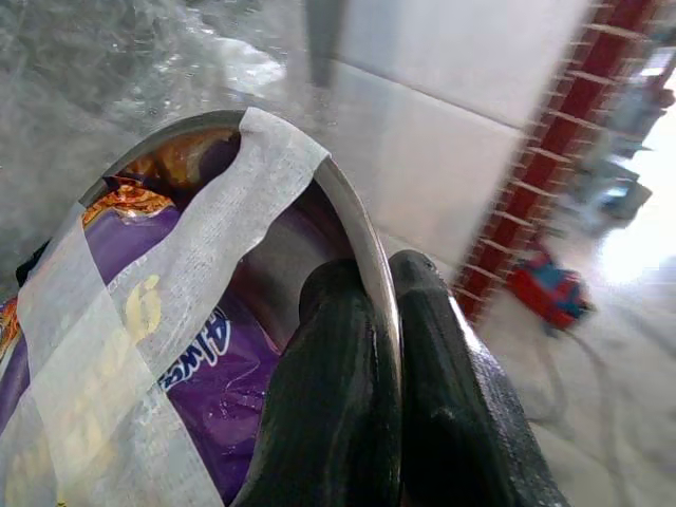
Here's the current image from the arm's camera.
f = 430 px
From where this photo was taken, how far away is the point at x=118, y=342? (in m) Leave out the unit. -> 0.104
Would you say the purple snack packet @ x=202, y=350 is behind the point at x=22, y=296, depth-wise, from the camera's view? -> No
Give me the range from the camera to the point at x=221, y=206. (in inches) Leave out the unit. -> 4.2
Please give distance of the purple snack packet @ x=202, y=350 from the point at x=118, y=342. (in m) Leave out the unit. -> 0.022
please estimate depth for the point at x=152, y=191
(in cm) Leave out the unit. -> 14.7
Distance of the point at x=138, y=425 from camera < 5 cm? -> No
